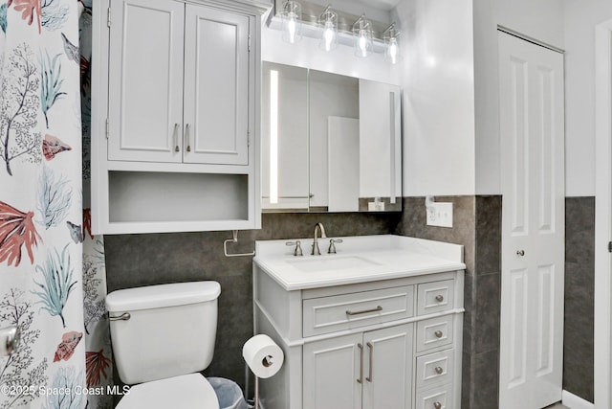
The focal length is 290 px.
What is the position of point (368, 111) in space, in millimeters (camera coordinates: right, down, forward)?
(407, -602, 1902)

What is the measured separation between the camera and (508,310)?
1.59 metres

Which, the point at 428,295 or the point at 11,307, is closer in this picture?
the point at 11,307

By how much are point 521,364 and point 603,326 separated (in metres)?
0.48

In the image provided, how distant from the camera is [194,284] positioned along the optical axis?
1.48 meters

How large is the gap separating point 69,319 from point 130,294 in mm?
415

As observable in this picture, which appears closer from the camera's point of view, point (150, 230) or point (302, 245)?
point (150, 230)

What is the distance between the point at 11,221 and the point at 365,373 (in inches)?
52.6

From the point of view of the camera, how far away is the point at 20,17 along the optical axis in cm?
69

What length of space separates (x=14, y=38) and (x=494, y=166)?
73.8 inches

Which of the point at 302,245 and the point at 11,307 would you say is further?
the point at 302,245

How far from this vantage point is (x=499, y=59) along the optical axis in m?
1.53

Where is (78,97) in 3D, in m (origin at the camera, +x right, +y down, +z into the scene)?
(-0.79, -0.37, 1.02)

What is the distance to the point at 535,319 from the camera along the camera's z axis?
5.48 feet

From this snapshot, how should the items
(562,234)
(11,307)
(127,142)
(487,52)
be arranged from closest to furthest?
1. (11,307)
2. (127,142)
3. (487,52)
4. (562,234)

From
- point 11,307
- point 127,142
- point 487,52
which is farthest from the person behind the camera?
point 487,52

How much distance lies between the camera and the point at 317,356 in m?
1.22

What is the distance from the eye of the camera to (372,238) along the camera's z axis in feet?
6.54

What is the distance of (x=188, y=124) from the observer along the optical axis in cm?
135

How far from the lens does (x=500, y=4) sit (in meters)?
1.52

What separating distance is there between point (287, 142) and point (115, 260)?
42.9 inches

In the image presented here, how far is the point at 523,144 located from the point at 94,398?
8.23ft

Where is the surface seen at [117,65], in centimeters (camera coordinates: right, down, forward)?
(-80, -59, 124)
